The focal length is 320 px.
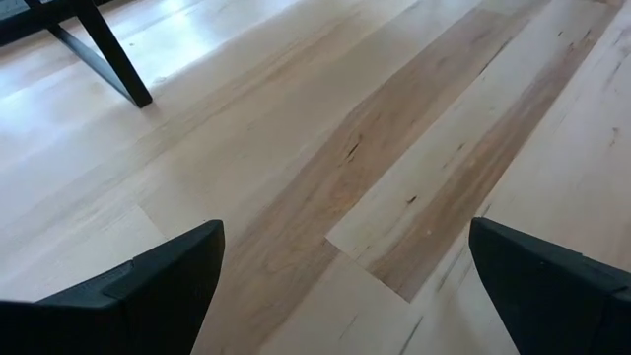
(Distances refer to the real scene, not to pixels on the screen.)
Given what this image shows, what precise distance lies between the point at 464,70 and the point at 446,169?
0.087 m

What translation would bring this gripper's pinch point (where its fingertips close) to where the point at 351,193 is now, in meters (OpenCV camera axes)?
(0.007, -0.012, 0.049)

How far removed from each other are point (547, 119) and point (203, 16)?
11.35 inches

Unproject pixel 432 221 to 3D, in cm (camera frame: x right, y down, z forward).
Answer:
(5.2, 1.9, 14.5)

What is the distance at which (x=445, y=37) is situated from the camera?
233mm

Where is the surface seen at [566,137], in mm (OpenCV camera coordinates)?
(131, -22, 167)

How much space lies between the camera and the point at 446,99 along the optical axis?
19.3 centimetres

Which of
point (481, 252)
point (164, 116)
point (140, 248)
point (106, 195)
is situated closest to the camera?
point (481, 252)

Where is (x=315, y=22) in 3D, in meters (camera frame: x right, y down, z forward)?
(-0.002, -0.132, 0.267)

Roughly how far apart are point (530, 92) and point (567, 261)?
0.155 metres

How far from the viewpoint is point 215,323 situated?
126 mm

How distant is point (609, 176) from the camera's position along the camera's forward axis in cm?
15.0

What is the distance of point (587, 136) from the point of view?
16.6 centimetres

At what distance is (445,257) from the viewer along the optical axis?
0.438 feet

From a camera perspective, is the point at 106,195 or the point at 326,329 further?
the point at 106,195

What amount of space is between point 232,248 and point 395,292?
7.4cm

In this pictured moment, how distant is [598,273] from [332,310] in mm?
85

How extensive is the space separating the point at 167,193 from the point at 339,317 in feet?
0.361

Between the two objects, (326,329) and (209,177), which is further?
(209,177)

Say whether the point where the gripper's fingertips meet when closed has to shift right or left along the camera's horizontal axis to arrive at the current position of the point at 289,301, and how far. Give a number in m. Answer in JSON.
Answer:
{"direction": "left", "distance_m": 0.022}

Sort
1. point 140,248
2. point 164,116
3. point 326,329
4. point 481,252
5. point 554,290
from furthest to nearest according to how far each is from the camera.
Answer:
point 164,116
point 140,248
point 326,329
point 481,252
point 554,290

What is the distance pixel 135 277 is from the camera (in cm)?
6.7

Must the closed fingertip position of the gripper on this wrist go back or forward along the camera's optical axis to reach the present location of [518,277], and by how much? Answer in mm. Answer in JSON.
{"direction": "back", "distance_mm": 26}

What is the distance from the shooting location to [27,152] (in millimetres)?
202

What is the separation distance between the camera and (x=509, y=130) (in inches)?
6.83

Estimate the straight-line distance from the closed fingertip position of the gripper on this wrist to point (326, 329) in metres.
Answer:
0.040
